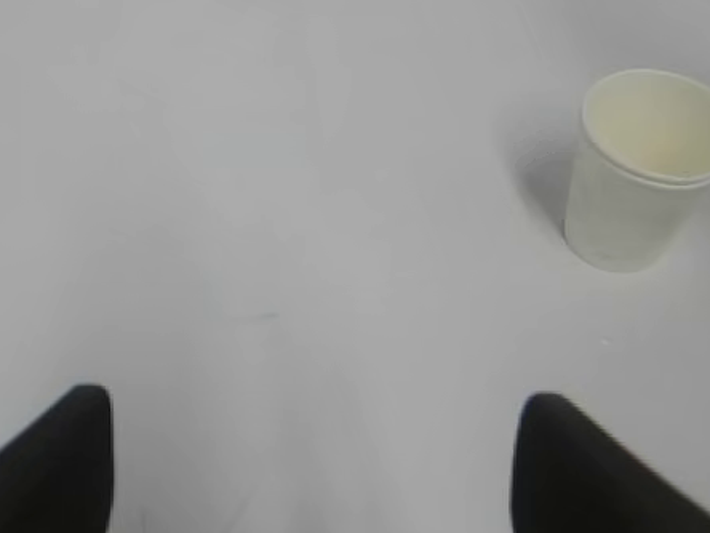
Q1. Quick one: depth of the spot at pixel (x=450, y=474)? A rough figure will do.
A1. ~0.36 metres

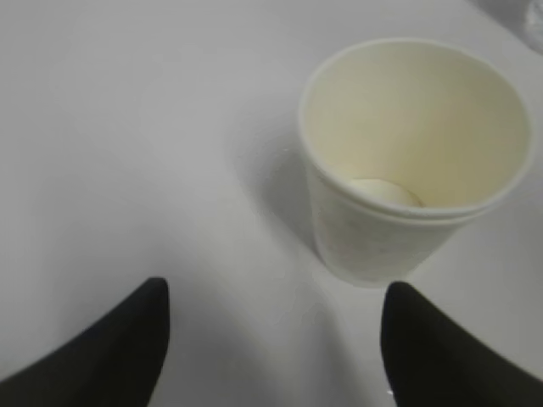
Q2. Quick one: depth of the spot at pixel (x=108, y=349)? A rough figure will do.
A2. ~0.08 metres

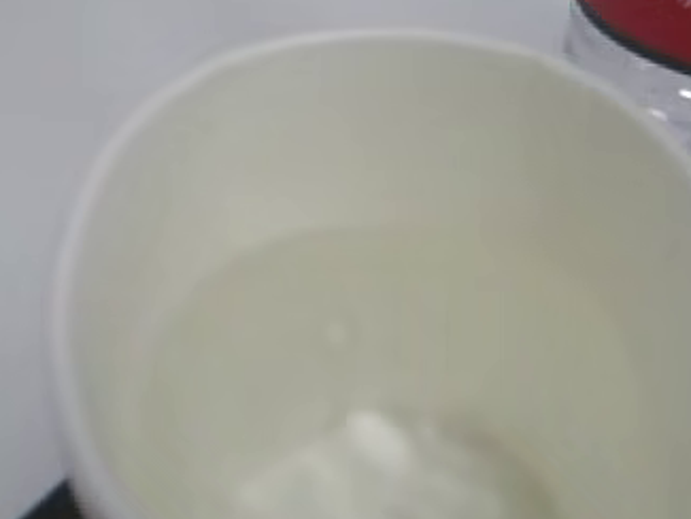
Q3. Quick one: depth of the spot at pixel (x=28, y=101)? A rough figure will do.
A3. ~0.37 metres

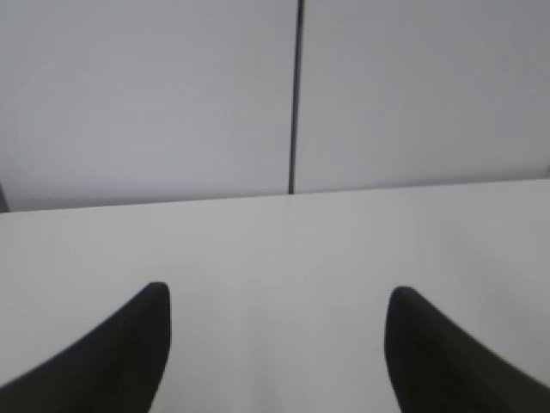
Q4. Quick one: depth of the spot at pixel (x=408, y=28)? A rough figure will do.
A4. ~0.52 metres

